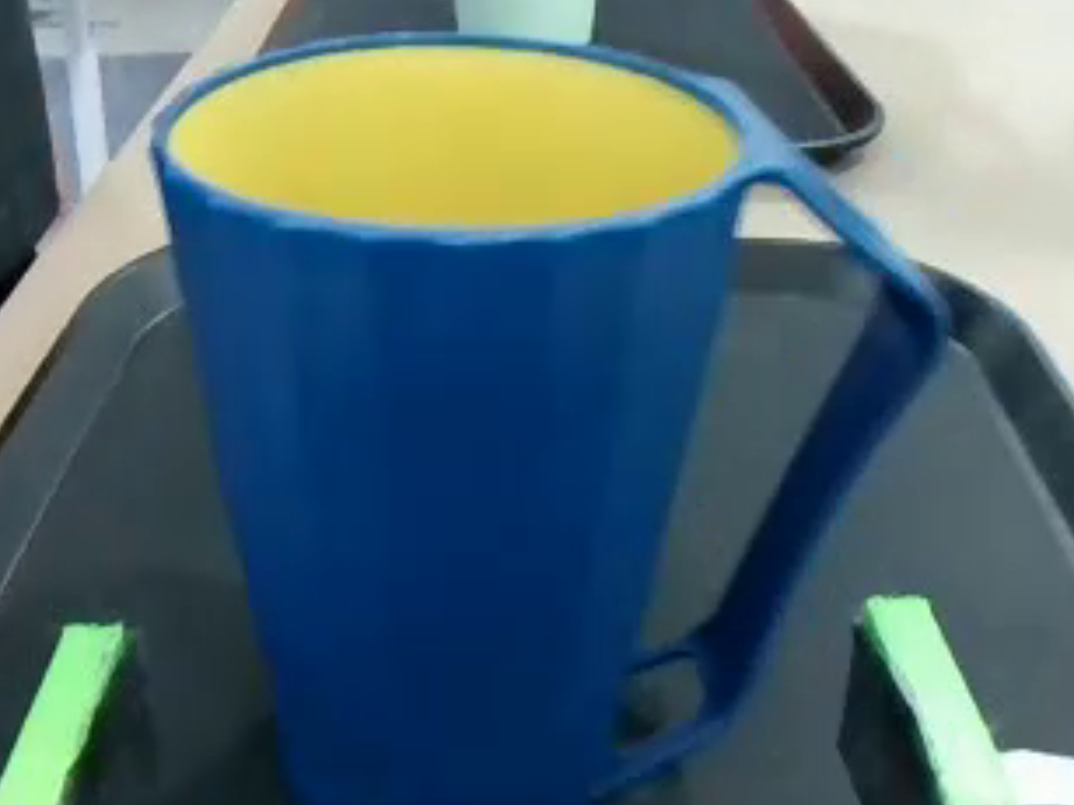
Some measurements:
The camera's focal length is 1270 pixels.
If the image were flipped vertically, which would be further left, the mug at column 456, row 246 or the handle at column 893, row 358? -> The mug
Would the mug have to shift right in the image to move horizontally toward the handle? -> Yes
